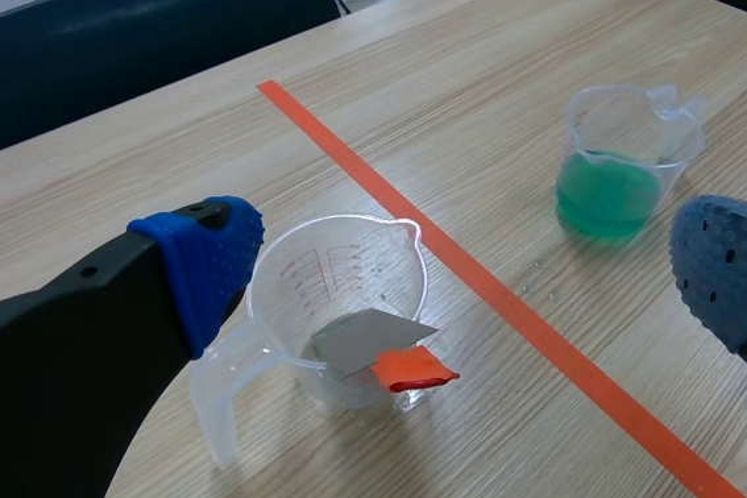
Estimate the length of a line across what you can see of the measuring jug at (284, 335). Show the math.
True span ≈ 12.6 cm
Endpoints: (194, 370), (426, 282)
Span in pixels = √((426 - 194)² + (370 - 282)²) = 248 px
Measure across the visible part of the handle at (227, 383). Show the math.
True span ≈ 6.3 cm
Endpoints: (204, 434), (255, 326)
Span in pixels = √((255 - 204)² + (434 - 326)²) = 119 px
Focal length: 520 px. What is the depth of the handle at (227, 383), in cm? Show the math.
Depth = focal length · true span / span in pixels = 520 · 6.3 / 119 = 27.5 cm
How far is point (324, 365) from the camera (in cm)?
25.7
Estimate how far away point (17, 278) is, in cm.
37.8
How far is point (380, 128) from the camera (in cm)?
48.8
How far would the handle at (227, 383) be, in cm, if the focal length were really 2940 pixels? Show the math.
Depth = focal length · true span / span in pixels = 2940 · 6.3 / 119 = 155.6 cm
